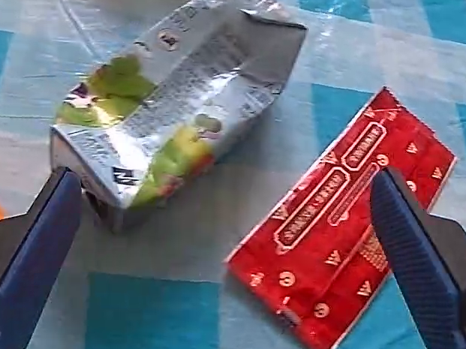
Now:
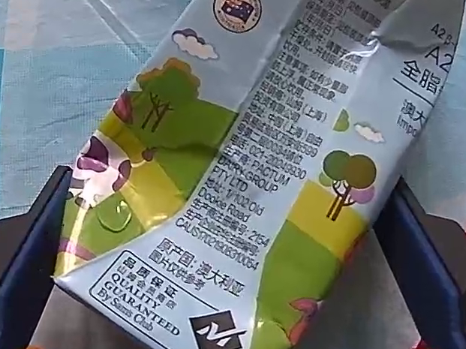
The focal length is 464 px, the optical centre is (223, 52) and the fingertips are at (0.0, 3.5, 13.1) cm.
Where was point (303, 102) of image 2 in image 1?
[191, 91]
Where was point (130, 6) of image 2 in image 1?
[92, 27]
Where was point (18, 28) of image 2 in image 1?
[24, 23]
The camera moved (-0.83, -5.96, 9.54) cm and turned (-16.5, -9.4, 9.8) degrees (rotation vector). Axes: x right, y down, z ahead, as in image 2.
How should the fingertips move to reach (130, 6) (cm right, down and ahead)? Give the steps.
In image 1: (92, 27)
Lens distortion: small
With the camera's turn undone = (92, 27) rotated by (16.5, 9.4, -9.8) degrees = (153, -92)
Parallax in y = -92 - 6 = -98 px
Pixels from centre = -92 - 52 = -144 px
Depth = (focal length * move down - pixels from centre * move ahead) / parallax = (464 * (-5.96) - (-144) * 9.54) / (-98) = (-2765.44 - (-1373.76)) / (-98) = -1391.68 / (-98) = 14.2 cm
Right of the camera = (x - centre x) * depth / focal length = (130 - 223) * 14.2 / 464 = -2.8 cm
Down from the camera = (y - centre y) * depth / focal length = (6 - 52) * 14.2 / 464 = -1.4 cm
Offset = (right, down, depth) - fingertips = (-2.8, -1.4, 14.2) - (0.0, 3.5, 13.1) = (-2.8, -4.9, 1.1) cm
Is that point where the fingertips would close? no
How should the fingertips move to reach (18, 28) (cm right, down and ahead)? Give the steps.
In image 1: (24, 23)
Lens distortion: large, but it mostly cancels out here
With the camera's turn undone = (24, 23) rotated by (16.5, 9.4, -9.8) degrees = (88, -83)
Parallax in y = -83 - 28 = -111 px
Pixels from centre = -83 - 52 = -135 px
Depth = (focal length * move down - pixels from centre * move ahead) / parallax = (464 * (-5.96) - (-135) * 9.54) / (-111) = (-2765.44 - (-1287.9)) / (-111) = -1477.54 / (-111) = 13.3 cm
Right of the camera: about -6.3 cm
Down from the camera: about -0.7 cm
Offset = (right, down, depth) - fingertips = (-6.3, -0.7, 13.3) - (0.0, 3.5, 13.1) = (-6.3, -4.2, 0.2) cm
Is that point where the fingertips would close? no
